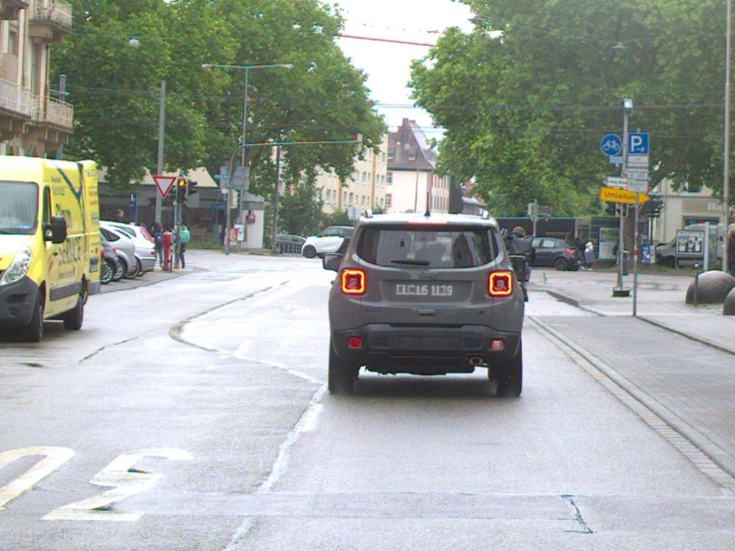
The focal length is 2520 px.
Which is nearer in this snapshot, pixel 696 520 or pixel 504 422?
pixel 696 520

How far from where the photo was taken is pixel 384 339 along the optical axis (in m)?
22.2

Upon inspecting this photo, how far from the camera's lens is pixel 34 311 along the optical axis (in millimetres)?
32014

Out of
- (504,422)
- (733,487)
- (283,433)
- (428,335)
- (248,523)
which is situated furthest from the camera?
(428,335)

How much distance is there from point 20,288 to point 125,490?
1721cm

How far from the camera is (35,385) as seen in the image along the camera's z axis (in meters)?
24.0

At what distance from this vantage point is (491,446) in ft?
59.0

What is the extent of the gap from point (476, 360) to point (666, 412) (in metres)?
1.81

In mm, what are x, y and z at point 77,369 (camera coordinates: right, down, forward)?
(-3062, 980, 26710)

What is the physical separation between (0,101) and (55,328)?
151 ft

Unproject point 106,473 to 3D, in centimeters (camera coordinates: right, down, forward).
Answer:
(-165, 124, 1597)

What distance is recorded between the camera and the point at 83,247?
3423 centimetres

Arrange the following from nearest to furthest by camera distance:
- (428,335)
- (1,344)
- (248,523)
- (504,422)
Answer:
(248,523)
(504,422)
(428,335)
(1,344)

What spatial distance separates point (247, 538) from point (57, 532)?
109cm

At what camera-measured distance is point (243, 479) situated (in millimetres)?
15529

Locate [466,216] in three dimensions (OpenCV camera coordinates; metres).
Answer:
(0.89, -0.53, 22.79)

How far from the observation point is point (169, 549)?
12.3 metres

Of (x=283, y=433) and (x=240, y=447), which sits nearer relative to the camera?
(x=240, y=447)

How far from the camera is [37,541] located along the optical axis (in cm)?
1267

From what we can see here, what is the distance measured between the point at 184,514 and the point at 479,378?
928 cm

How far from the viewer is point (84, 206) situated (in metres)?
35.0

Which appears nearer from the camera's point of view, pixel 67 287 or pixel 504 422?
pixel 504 422

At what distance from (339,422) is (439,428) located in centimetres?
101
